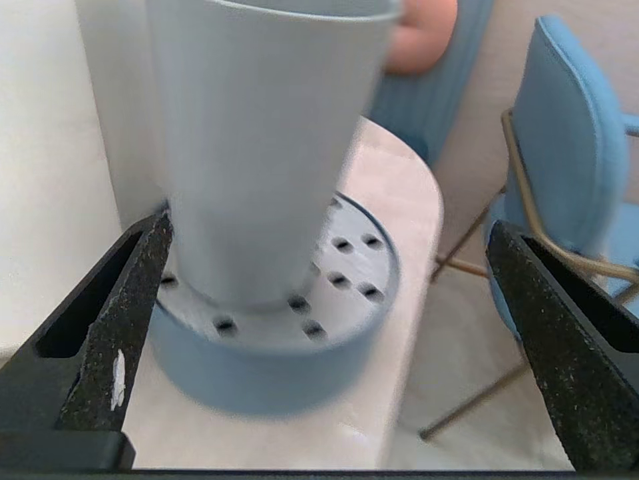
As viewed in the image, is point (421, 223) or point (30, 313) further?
point (421, 223)

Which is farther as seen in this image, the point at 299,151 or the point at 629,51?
the point at 629,51

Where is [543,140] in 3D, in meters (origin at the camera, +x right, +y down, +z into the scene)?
(0.351, -0.157, 0.711)

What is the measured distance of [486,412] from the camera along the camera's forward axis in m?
1.032

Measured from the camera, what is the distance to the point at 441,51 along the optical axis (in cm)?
102.5

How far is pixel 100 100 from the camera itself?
0.538 ft

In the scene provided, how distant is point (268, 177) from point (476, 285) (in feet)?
4.272

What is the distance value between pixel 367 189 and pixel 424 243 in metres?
0.069

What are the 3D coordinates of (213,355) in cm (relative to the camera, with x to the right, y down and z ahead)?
(-4.5, 4.9, 18.0)

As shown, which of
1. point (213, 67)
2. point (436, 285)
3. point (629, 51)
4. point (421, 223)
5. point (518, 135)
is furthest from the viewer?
point (436, 285)

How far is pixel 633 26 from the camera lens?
1.016 metres

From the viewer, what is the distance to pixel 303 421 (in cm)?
20.3

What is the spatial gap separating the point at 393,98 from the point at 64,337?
115.0cm

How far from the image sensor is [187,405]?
0.659 ft

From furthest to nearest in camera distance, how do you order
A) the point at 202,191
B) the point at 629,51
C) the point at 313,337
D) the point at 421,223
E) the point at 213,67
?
1. the point at 629,51
2. the point at 421,223
3. the point at 313,337
4. the point at 202,191
5. the point at 213,67

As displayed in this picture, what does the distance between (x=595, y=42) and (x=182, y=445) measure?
1.229m

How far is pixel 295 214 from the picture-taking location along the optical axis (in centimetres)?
16.4

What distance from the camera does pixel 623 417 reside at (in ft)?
0.237

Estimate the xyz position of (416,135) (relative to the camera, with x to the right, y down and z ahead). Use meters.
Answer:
(0.254, -0.276, 1.178)

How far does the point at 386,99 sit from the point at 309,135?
1.070m

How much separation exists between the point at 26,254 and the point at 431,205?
28.1cm

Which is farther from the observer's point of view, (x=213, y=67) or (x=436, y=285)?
(x=436, y=285)

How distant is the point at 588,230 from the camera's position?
589 millimetres
